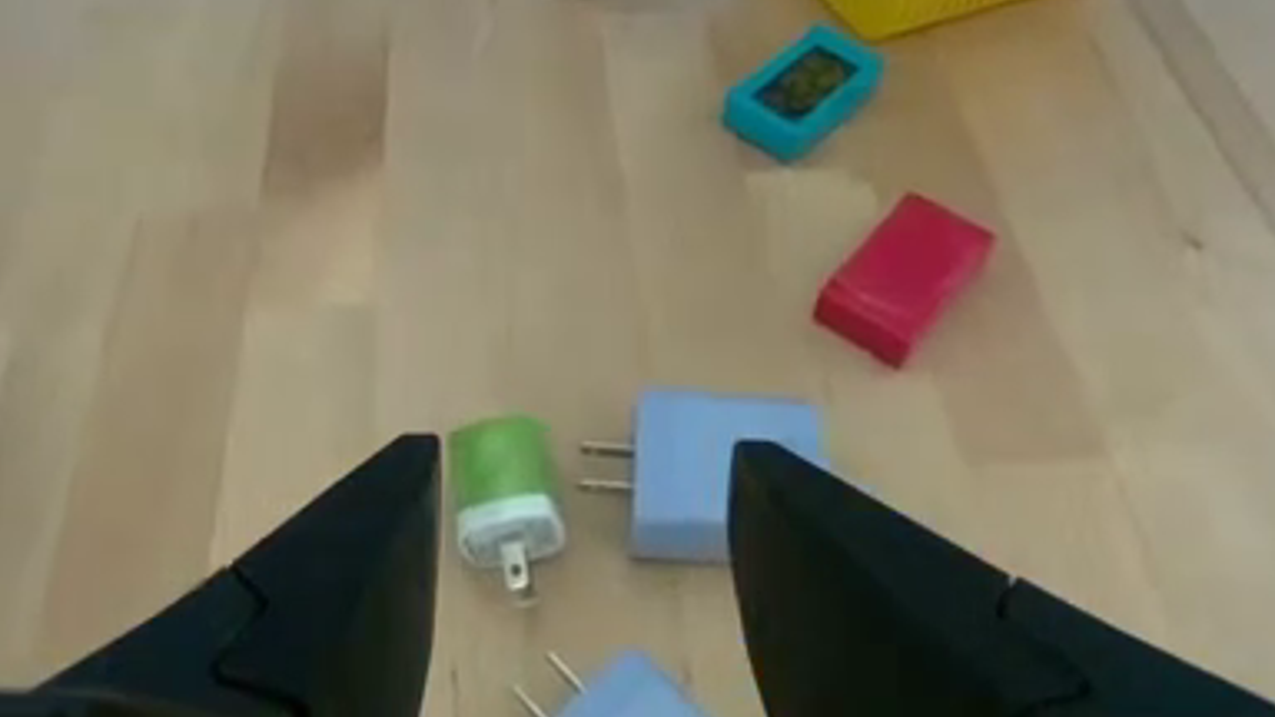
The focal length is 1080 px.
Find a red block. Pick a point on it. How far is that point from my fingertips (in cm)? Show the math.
Where the fingertips would meet: at (581, 484), depth ≈ 11.0 cm
Red block: at (894, 283), depth ≈ 36.1 cm
Forward = object depth − fingertip depth = 36.1 − 11.0 = 25.1 cm
Right of the fingertips ≈ 12.9 cm
Down from the fingertips ≈ -2.4 cm
Total distance = √(forward² + right² + down²) = √(25.1² + 12.9² + (-2.4)²) = 28.3 cm
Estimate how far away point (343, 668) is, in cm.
6.7
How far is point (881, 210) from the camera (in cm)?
40.3
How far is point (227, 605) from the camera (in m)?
0.069
